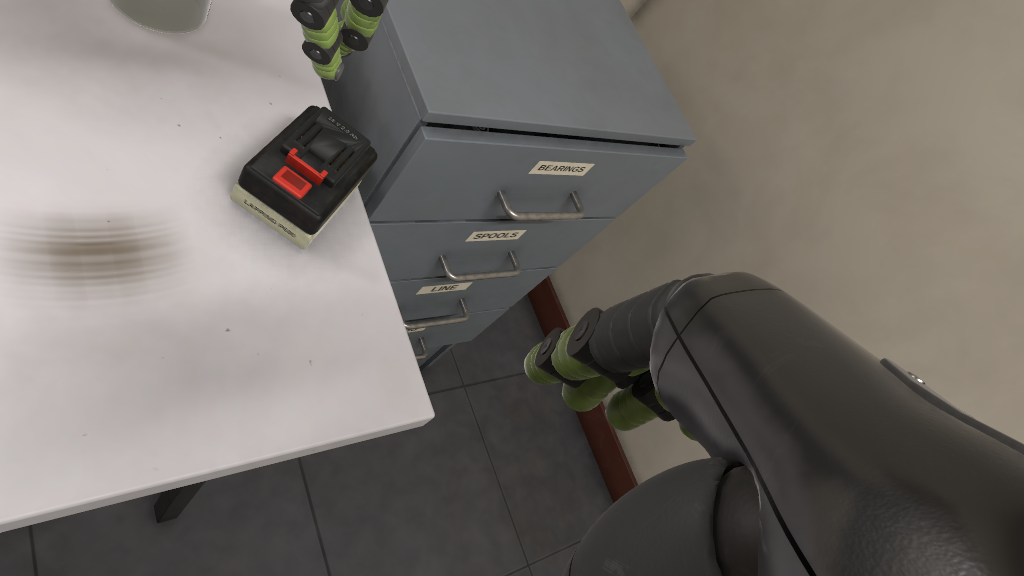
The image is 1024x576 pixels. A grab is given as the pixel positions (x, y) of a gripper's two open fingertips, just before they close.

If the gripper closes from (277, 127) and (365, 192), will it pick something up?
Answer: Yes

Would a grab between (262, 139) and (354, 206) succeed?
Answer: Yes

